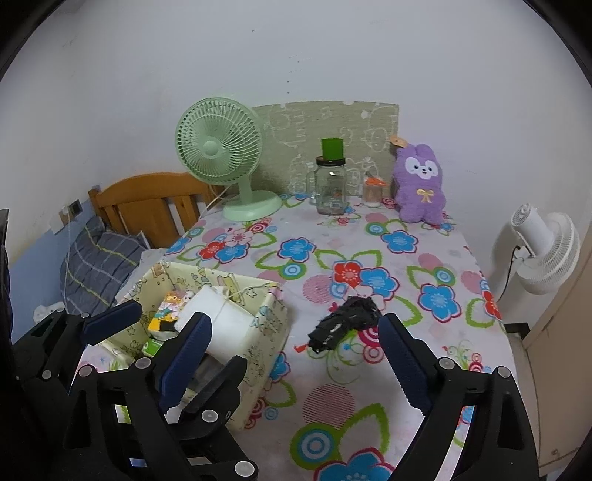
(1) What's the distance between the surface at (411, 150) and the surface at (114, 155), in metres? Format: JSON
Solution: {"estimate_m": 1.223}
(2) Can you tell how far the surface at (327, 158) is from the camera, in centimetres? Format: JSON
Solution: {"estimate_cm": 49.5}
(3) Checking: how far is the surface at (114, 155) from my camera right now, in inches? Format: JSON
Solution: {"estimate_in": 30.2}
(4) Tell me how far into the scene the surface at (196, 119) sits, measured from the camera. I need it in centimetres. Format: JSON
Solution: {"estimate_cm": 40.2}
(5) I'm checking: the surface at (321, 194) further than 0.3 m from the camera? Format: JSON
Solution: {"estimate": true}
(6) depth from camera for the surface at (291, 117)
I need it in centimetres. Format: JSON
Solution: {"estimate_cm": 57.2}
